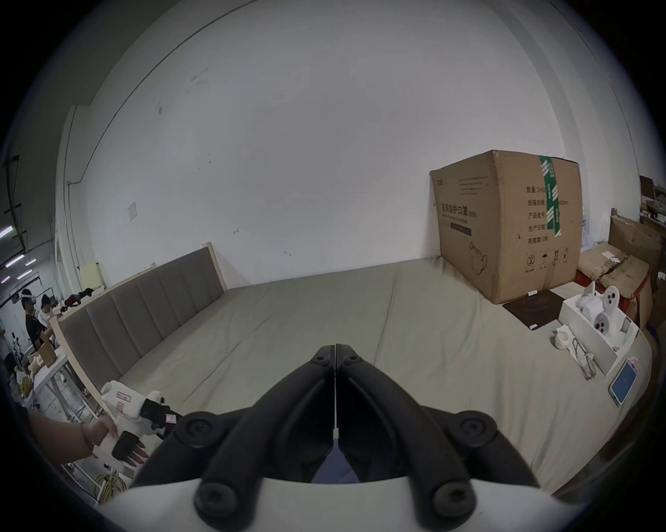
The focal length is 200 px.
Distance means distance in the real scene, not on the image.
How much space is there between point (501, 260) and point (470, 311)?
0.194m

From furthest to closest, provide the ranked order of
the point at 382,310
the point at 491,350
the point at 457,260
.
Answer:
the point at 457,260
the point at 382,310
the point at 491,350

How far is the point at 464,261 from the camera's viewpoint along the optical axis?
748 mm

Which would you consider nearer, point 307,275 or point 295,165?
point 295,165

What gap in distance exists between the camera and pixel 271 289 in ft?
3.724

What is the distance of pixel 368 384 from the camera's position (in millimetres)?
69

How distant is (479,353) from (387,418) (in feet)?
1.617

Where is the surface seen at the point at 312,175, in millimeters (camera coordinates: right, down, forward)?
(-115, -519, 1045)

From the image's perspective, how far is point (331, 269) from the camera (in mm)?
1214

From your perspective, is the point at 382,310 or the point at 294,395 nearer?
the point at 294,395

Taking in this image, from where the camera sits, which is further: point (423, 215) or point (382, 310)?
point (423, 215)

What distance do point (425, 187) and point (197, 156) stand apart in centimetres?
155.5

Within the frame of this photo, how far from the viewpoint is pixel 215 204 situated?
117.5 cm

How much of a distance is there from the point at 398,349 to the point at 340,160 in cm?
97.6

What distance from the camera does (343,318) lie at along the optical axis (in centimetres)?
68.5

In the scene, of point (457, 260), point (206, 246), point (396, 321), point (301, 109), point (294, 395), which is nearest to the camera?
point (294, 395)

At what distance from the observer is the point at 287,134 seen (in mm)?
978

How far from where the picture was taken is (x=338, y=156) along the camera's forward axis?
989mm

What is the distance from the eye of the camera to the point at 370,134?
923mm

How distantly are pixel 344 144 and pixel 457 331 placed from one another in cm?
103.8

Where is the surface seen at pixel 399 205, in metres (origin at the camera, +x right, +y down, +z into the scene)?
(0.372, -0.344, 1.035)

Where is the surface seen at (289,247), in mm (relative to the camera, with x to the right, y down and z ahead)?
(-268, -115, 1204)

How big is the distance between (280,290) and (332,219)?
0.507m
